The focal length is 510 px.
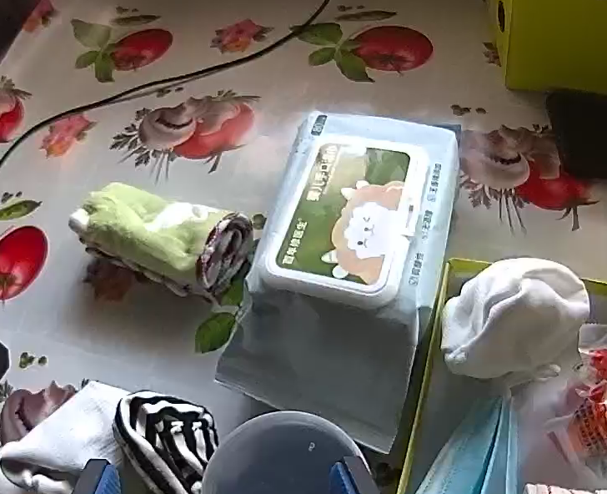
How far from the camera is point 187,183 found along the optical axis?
363mm

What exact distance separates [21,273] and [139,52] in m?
0.259

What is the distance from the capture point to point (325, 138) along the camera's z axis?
0.905 ft

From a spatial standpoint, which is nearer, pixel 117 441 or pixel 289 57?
pixel 117 441

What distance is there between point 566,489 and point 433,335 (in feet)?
0.315

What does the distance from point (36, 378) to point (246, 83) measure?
11.18 inches

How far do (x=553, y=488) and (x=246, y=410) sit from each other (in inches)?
6.49

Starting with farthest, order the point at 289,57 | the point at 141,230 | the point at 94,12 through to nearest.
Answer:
the point at 94,12 → the point at 289,57 → the point at 141,230

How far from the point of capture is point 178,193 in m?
0.360

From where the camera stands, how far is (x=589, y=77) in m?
0.331

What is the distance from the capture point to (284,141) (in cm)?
36.8

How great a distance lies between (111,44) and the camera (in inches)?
19.39

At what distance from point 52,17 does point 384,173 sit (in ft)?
1.416

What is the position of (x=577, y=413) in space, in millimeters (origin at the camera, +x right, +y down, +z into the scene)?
(130, 69, 205)

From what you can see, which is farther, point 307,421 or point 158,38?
point 158,38

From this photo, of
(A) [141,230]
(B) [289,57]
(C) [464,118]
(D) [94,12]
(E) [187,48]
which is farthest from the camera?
(D) [94,12]

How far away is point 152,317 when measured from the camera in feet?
1.015

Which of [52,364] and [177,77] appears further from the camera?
[177,77]

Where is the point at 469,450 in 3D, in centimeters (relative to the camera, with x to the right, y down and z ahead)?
(7.7, 8.6, 20.7)

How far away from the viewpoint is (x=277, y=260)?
234 mm

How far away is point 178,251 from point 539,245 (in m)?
0.215

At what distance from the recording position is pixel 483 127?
347 mm

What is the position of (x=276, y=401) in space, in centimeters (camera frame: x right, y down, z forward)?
(-1.2, 7.4, 23.9)
